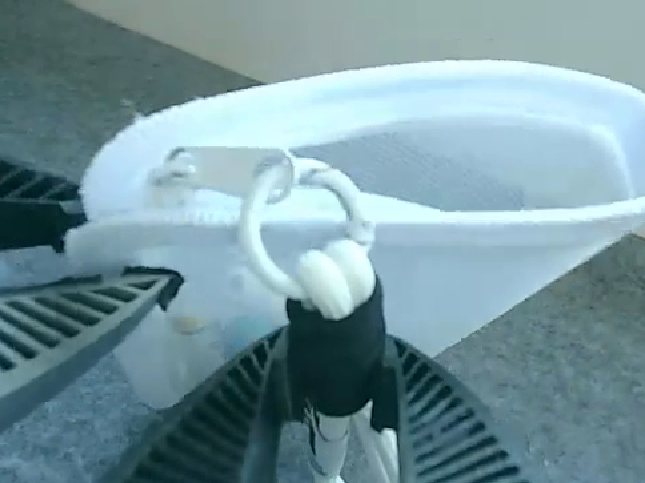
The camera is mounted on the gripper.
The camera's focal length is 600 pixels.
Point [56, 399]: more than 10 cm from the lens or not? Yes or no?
yes
